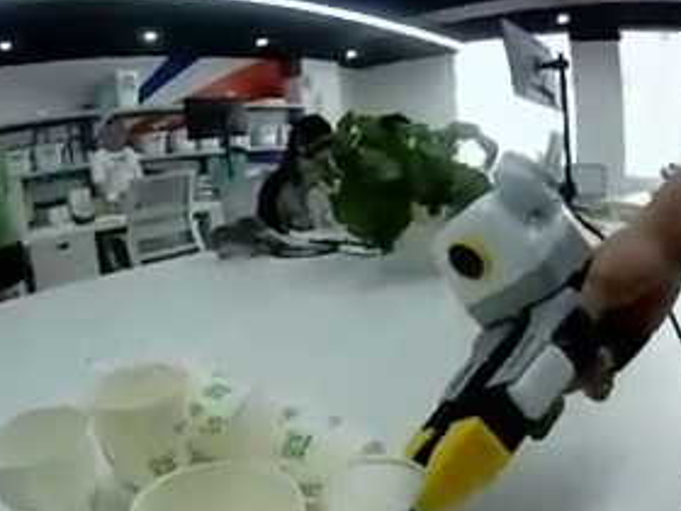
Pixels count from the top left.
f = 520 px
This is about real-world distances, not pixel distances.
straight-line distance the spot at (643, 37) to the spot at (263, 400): 616 cm
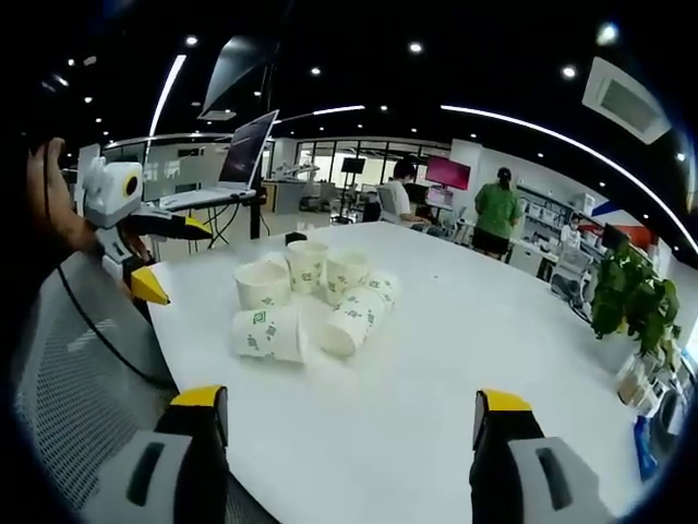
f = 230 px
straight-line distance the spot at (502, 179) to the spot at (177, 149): 635 cm
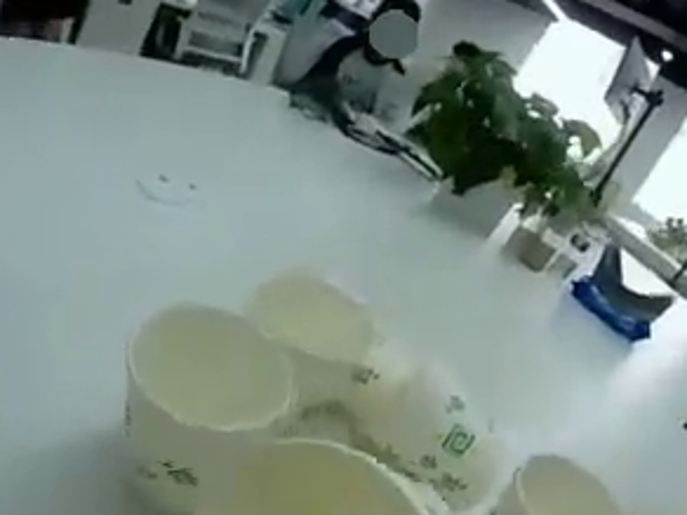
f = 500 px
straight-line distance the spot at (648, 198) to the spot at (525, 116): 520 cm
